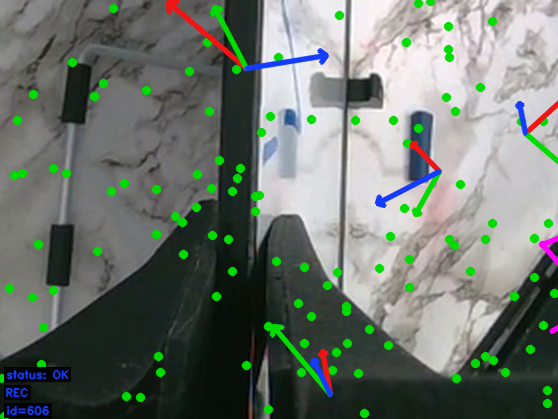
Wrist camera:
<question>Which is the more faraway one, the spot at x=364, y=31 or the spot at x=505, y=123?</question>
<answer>the spot at x=505, y=123</answer>
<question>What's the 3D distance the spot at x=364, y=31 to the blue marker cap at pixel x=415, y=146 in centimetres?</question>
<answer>8 centimetres</answer>
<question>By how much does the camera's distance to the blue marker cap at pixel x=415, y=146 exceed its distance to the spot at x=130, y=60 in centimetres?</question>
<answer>11 centimetres</answer>
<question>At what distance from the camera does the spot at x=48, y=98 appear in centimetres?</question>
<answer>33 centimetres</answer>
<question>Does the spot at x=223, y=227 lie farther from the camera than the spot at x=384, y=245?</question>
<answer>no</answer>
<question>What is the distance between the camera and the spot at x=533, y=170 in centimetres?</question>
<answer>54 centimetres</answer>
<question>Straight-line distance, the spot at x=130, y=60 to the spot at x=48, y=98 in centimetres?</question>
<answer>4 centimetres</answer>
